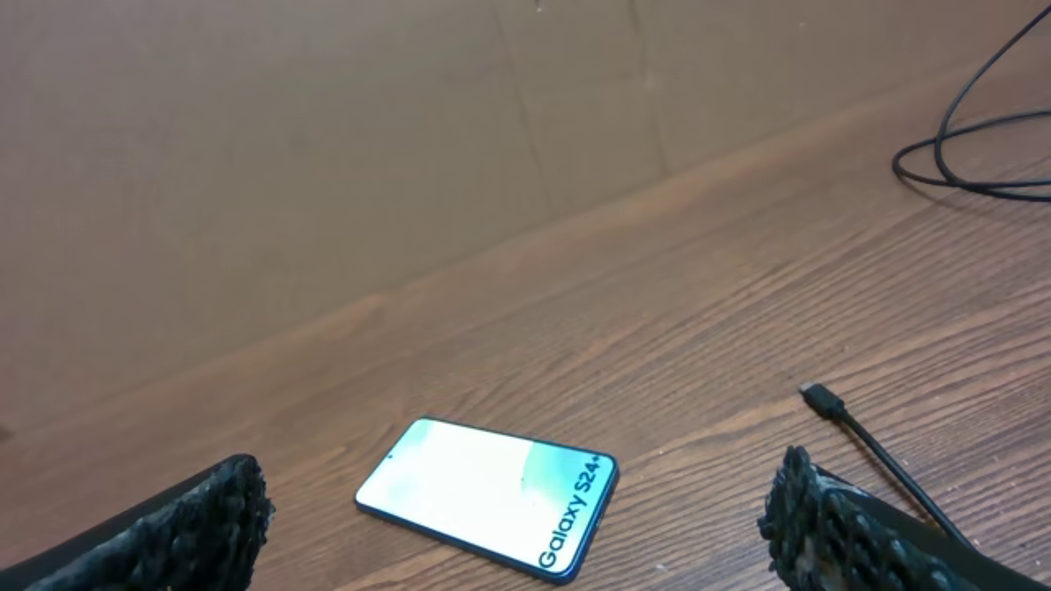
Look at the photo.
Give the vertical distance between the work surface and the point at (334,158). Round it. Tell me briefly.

It's 0.15 m up.

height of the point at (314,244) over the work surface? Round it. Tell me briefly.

Its height is 0.08 m.

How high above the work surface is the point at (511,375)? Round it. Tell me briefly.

Its height is 0.00 m.

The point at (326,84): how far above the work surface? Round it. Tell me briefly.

It's 0.22 m up.

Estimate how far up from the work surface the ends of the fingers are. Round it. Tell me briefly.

The drop is 0.17 m.

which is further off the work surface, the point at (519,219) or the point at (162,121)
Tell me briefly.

It's the point at (162,121).

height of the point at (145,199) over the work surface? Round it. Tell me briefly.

It's 0.18 m up.

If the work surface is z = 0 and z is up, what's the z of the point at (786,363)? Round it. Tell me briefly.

Its height is 0.00 m.

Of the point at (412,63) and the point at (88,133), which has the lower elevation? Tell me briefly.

The point at (412,63) is lower.

